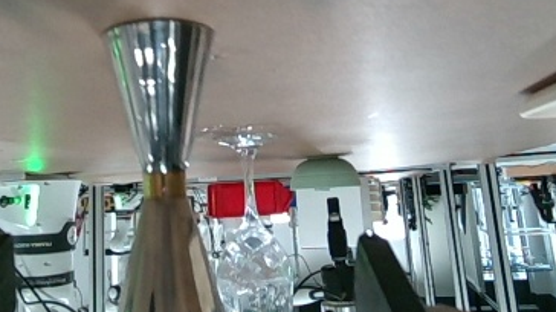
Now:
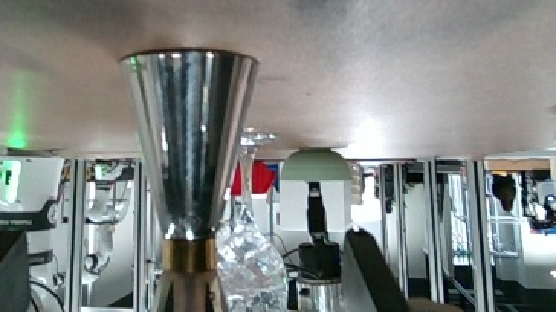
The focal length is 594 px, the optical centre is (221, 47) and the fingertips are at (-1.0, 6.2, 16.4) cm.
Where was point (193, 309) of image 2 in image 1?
[165, 240]
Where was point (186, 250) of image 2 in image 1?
[161, 182]
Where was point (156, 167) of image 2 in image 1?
[135, 120]
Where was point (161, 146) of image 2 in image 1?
[137, 101]
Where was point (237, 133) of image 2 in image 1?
[200, 89]
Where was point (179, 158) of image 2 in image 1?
[152, 109]
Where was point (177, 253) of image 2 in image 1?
[153, 185]
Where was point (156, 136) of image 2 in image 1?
[134, 94]
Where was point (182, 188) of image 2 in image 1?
[155, 131]
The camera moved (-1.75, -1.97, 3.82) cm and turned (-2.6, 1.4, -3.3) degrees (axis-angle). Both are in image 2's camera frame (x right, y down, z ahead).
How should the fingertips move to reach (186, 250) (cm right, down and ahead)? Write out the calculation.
Same point in image 1: (161, 182)
Lens distortion: small
Without the rotation = (161, 182) rotated by (2.6, -1.4, 3.3) degrees = (140, 150)
Shift in y = 150 - 250 = -100 px
Pixels from centre = 150 - 47 = 103 px
Depth = (focal length · move down - pixels from centre · move ahead) / shift = (594 · (-1.97) - 103 · 3.82) / (-100) = (-1170.18 - 393.46) / (-100) = -1563.64 / (-100) = 15.6 cm
Right of the camera = (x - centre x) · depth / focal length = (186 - 221) · 15.6 / 594 = -0.9 cm
Down from the camera = (y - centre y) · depth / focal length = (250 - 47) · 15.6 / 594 = 5.3 cm
Offset = (right, down, depth) - fingertips = (-0.9, 5.3, 15.6) - (-1.0, 6.2, 16.4) = (0.1, -0.9, -0.8) cm
Between the fingers? yes
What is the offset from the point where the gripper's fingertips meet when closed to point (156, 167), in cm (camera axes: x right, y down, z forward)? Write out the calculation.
Same point in image 1: (135, 120)
Lens distortion: small
Without the rotation = (135, 120) rotated by (2.6, -1.4, 3.3) degrees = (117, 88)
Shift in y = 88 - 167 = -79 px
Pixels from centre = 88 - 47 = 41 px
Depth = (focal length · move down - pixels from centre · move ahead) / shift = (594 · (-1.97) - 41 · 3.82) / (-79) = (-1170.18 - 156.62) / (-79) = -1326.8 / (-79) = 16.8 cm
Right of the camera = (x - centre x) · depth / focal length = (156 - 221) · 16.8 / 594 = -1.8 cm
Down from the camera = (y - centre y) · depth / focal length = (167 - 47) · 16.8 / 594 = 3.4 cm
Offset = (right, down, depth) - fingertips = (-1.8, 3.4, 16.8) - (-1.0, 6.2, 16.4) = (-0.8, -2.8, 0.4) cm
Between the fingers? no
